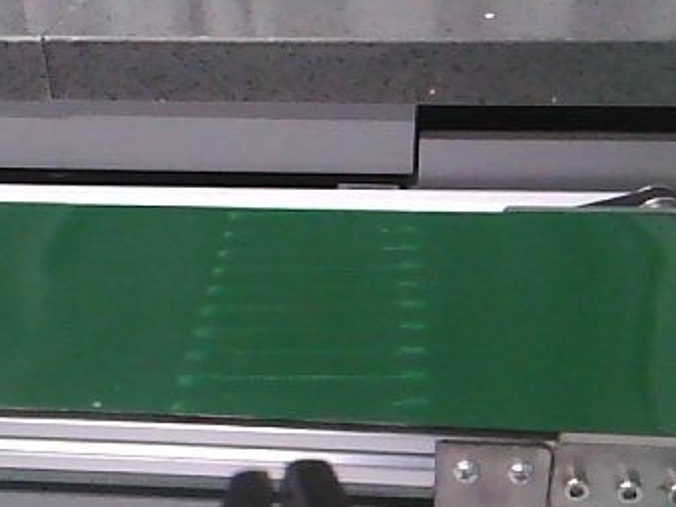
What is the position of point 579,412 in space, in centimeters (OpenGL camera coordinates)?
(7.2, -4.8, -30.1)

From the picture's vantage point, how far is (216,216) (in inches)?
16.55

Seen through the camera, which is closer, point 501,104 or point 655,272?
point 655,272

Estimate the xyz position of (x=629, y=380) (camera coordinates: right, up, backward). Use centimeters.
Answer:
(9.1, -4.0, -31.6)

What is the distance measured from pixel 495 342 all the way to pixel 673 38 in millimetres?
297

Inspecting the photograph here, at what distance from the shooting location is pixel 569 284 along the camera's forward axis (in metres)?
0.371

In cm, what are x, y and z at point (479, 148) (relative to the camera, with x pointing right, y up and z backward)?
(8.6, 6.4, -61.0)

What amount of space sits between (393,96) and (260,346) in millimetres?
281

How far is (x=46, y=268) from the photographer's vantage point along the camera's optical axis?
0.379 metres

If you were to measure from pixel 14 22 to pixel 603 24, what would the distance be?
0.355 metres

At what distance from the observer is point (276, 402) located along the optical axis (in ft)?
1.000

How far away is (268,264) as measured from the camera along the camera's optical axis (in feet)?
1.259

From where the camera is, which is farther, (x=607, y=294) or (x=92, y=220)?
(x=92, y=220)

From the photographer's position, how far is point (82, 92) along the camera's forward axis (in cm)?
58.7

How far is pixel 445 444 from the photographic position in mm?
293

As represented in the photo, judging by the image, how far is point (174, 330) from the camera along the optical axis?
341 mm

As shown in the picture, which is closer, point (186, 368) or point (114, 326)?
point (186, 368)

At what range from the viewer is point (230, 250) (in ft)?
1.291

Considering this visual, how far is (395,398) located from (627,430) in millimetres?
68

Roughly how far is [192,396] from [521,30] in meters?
0.354

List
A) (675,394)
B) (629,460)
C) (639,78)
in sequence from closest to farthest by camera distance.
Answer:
1. (629,460)
2. (675,394)
3. (639,78)

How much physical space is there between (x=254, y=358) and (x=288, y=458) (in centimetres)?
4.1

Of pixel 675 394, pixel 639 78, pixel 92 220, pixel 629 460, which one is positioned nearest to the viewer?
pixel 629 460
